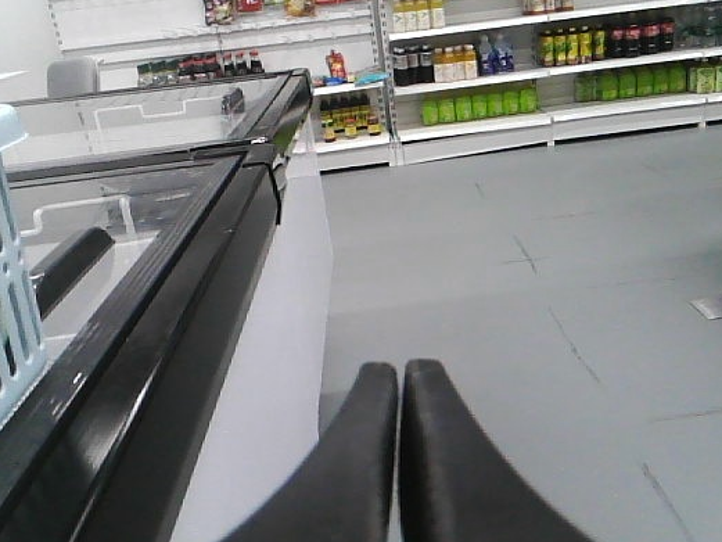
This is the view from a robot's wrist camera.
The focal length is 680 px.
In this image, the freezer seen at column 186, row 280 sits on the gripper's left.
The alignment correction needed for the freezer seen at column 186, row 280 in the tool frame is 6.3in left and 6.1in down.
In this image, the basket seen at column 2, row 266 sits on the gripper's left.
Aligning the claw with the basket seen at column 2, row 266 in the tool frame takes 8.2in left and 3.1in down.
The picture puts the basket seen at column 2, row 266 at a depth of 14.4in.
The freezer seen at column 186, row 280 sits 20.8in from the camera.
